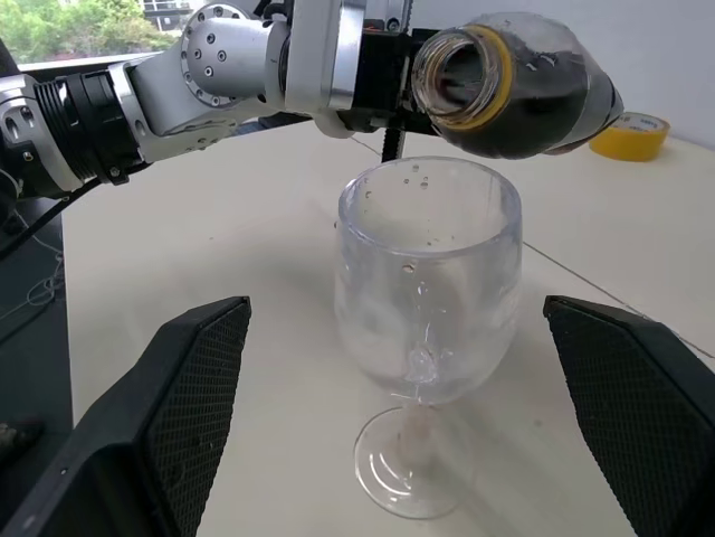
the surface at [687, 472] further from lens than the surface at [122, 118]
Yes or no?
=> No.
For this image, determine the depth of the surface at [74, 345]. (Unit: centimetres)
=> 34.9 centimetres.
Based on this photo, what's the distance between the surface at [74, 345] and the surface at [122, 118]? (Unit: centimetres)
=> 19.3 centimetres.
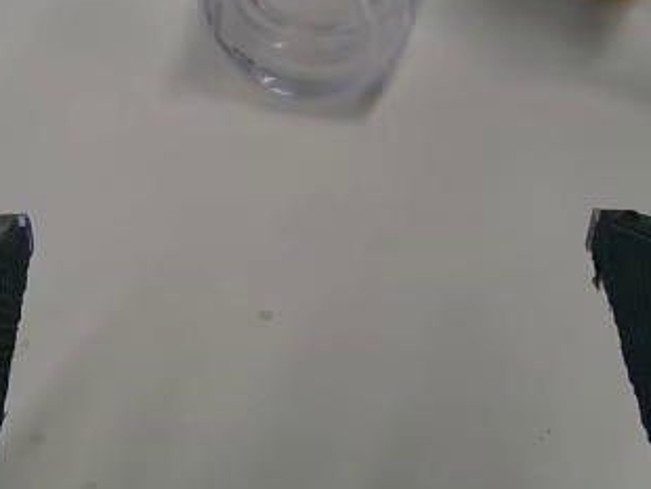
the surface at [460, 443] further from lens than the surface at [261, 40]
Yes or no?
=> No.
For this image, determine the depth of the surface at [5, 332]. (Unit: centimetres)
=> 9.1 centimetres.
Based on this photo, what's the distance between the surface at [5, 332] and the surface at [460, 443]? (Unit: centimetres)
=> 10.4 centimetres.
